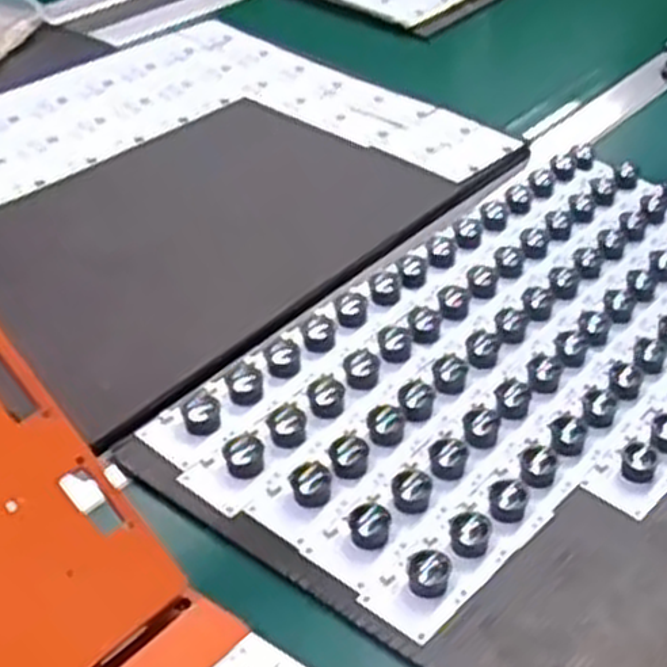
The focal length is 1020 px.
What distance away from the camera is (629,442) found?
59.4 centimetres

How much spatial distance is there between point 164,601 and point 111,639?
3.1 centimetres

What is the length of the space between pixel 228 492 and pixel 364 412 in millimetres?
96

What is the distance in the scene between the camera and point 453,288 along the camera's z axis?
0.708 m

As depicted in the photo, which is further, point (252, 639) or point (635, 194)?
point (635, 194)

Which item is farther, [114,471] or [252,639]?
[114,471]

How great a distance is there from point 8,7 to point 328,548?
70.7 centimetres

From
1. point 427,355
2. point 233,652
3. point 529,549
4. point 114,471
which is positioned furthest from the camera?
point 427,355

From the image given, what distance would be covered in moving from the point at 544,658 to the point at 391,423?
0.170 meters

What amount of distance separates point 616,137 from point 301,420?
1.869 feet

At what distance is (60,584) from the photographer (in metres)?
0.451

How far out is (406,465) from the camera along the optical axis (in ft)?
1.918

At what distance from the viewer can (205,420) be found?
61.0cm

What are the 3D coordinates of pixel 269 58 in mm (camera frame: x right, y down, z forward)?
(-53, -244, 983)

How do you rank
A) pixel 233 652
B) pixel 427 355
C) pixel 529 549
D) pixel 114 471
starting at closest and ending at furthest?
pixel 233 652 < pixel 529 549 < pixel 114 471 < pixel 427 355

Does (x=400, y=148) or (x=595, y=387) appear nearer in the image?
(x=595, y=387)

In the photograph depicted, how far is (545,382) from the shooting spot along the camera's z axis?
630 mm

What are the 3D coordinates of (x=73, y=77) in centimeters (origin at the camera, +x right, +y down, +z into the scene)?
(-21.0, -20.8, 93.2)

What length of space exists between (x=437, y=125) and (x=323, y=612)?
500mm

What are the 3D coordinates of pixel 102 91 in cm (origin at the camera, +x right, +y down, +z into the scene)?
(-18.5, -19.6, 92.1)

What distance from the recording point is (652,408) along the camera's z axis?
61.3 centimetres

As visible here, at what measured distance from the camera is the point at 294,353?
658 millimetres

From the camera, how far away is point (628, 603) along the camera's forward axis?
508 millimetres
